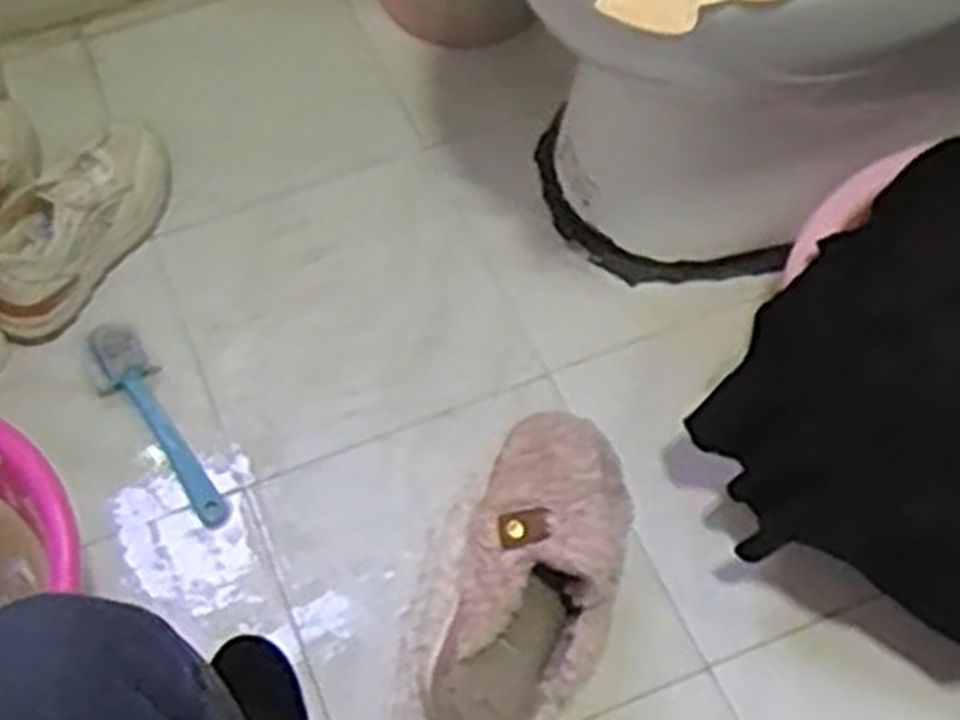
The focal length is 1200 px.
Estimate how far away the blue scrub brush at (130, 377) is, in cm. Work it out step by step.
Edges: (98, 326), (213, 527)
Physical size across the line of sight ≈ 20.8 cm
Size in pixels = √((213 − 98)² + (527 − 326)²) = 232 px
Depth = focal length × physical size ÷ size in pixels = 1200 × 20.8 ÷ 232 = 107.6 cm
